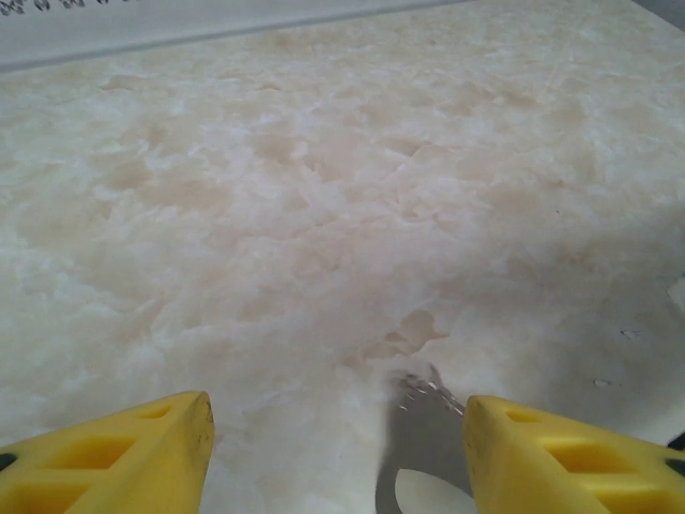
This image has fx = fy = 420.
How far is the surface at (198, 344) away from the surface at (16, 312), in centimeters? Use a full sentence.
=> Measured in 3D, the distance from the surface at (198, 344) to the surface at (16, 312) is 13 cm.
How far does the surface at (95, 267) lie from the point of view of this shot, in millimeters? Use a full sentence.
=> The z-distance from the camera to the surface at (95, 267) is 312 mm.
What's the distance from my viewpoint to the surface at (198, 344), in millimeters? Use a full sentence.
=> Looking through the camera, the surface at (198, 344) is about 283 mm away.
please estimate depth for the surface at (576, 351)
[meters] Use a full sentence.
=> Along the camera's viewing axis, the surface at (576, 351) is 0.30 m out.
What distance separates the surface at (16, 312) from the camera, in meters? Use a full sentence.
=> The estimated depth of the surface at (16, 312) from the camera is 0.29 m.
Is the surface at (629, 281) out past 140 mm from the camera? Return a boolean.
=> True
